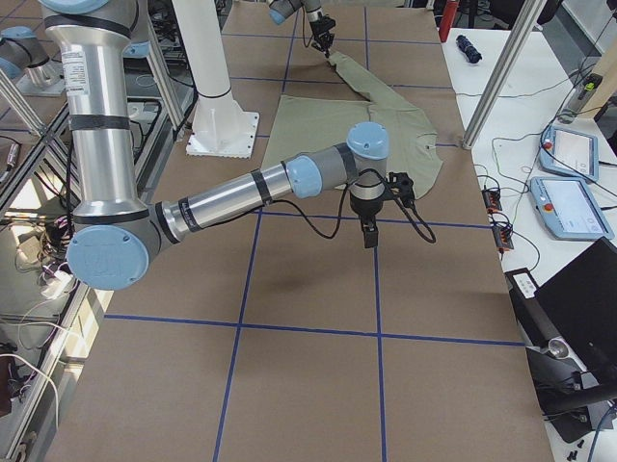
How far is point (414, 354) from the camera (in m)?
0.978
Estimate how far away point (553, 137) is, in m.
1.601
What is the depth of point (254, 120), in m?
1.521
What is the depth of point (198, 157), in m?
1.402
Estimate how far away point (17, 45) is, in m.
1.517
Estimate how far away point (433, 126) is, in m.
1.518
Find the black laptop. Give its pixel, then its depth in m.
(569, 323), 0.922 m
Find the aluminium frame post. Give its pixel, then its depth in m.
(508, 66), 1.133 m
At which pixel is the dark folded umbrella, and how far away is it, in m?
(473, 56), 1.965 m
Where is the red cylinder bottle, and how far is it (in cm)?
(448, 15), 199.0 cm
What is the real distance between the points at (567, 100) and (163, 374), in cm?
207.2
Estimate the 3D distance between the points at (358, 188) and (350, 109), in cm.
97.6
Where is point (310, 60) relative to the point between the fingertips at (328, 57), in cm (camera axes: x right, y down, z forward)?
-8.6, 0.0, 3.2
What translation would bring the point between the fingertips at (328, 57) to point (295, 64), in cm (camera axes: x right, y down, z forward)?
-16.5, 2.4, 2.2
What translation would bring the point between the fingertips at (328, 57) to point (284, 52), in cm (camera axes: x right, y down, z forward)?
-22.2, -6.5, 8.4
